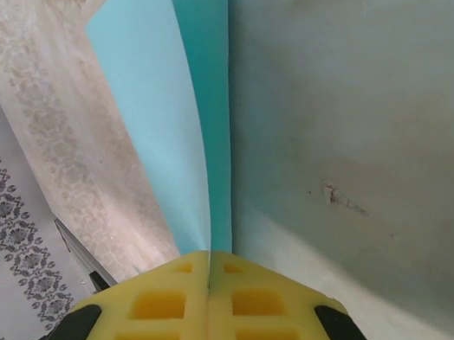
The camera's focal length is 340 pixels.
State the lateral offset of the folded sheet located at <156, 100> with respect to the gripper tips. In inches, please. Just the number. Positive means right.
-0.7
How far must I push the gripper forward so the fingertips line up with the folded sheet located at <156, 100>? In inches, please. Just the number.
1.8
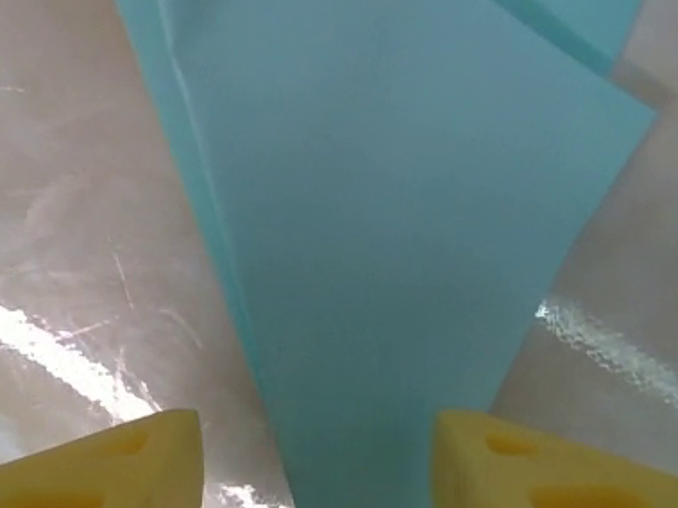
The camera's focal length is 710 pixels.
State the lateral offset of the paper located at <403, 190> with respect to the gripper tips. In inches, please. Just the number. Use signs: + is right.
+0.6
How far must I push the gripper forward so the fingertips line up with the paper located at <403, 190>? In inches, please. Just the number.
1.4
